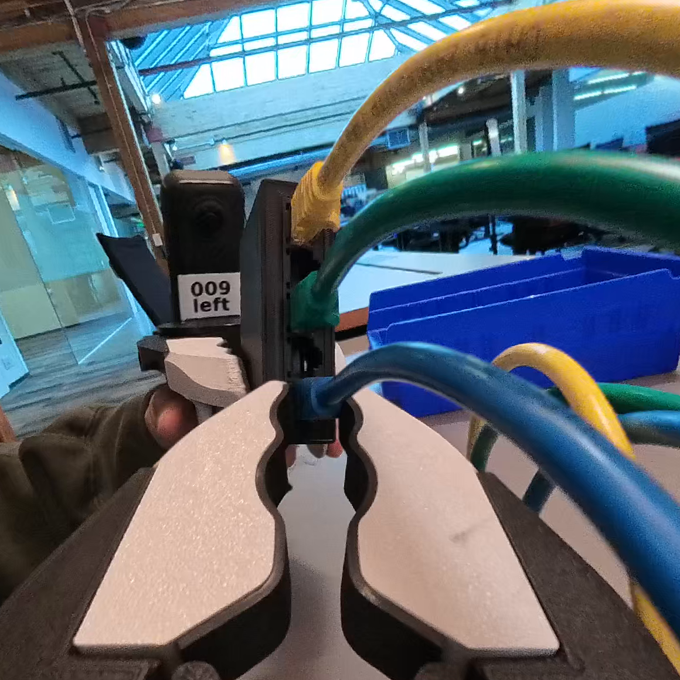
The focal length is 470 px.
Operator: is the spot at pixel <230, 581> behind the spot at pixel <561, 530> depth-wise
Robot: No.
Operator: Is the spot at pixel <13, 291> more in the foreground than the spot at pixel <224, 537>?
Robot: No.
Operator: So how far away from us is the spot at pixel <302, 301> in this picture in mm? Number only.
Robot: 141
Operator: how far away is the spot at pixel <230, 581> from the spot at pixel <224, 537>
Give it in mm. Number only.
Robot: 9
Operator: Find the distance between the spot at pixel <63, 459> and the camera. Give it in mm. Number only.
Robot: 320
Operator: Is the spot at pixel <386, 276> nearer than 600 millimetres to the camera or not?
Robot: No.
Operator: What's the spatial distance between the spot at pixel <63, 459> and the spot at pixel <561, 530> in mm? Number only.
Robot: 340
